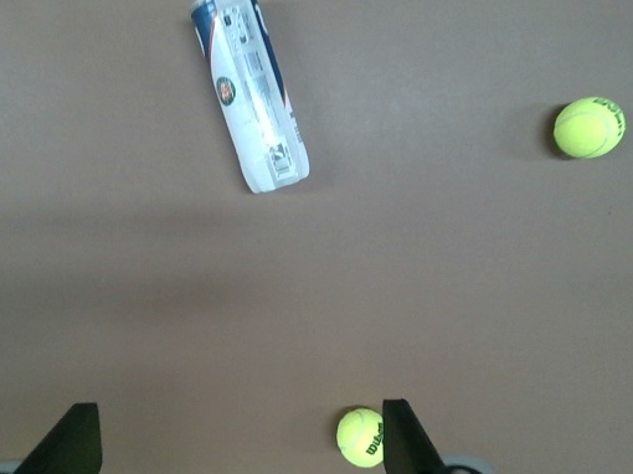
vertical offset of the can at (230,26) from the tool axis in the end effector's frame? Answer in a sentence.
=> To line the gripper up with the can in its own frame, it must move 23.1 cm up.
Looking at the image, is the can situated on the gripper's left or right? Answer in a sentence.
=> To grasp the can, the jaws have to slide left.
Suppose you drive the end effector forward by 80 cm. Would you still come up short of the can? Answer yes or no.
=> No
